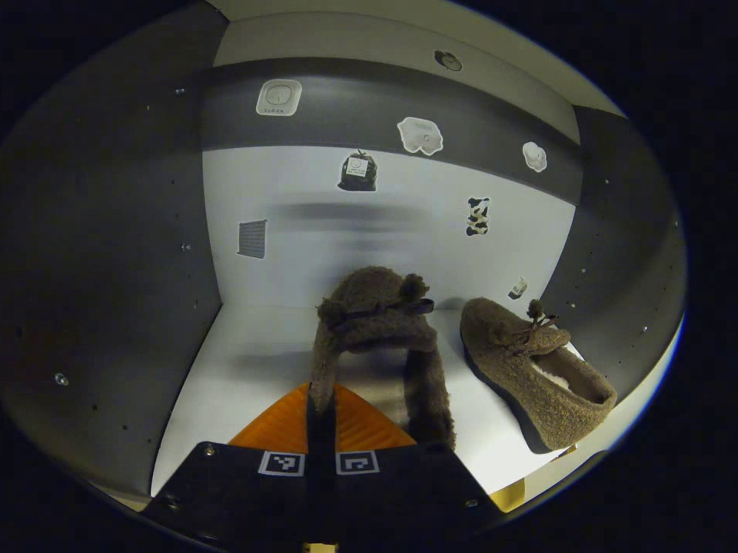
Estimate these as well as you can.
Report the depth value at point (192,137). around 142 mm
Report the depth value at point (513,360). around 173 mm
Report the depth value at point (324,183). around 215 mm
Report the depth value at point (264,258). around 246 mm
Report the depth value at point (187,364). around 166 mm
